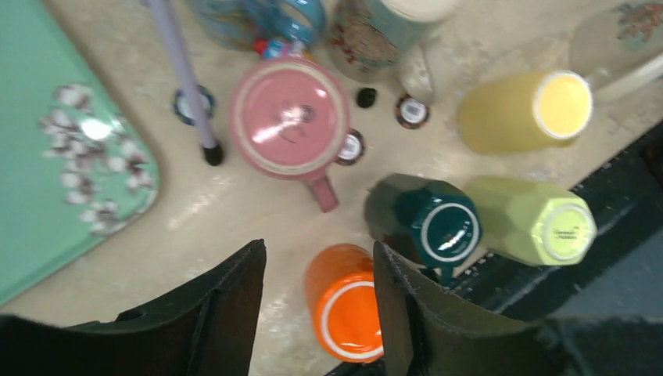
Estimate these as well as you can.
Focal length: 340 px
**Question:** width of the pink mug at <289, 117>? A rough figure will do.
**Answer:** approximately 8 cm

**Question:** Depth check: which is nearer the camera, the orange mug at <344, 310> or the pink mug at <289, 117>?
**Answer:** the pink mug

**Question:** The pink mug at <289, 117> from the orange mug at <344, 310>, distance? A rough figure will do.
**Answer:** approximately 16 cm

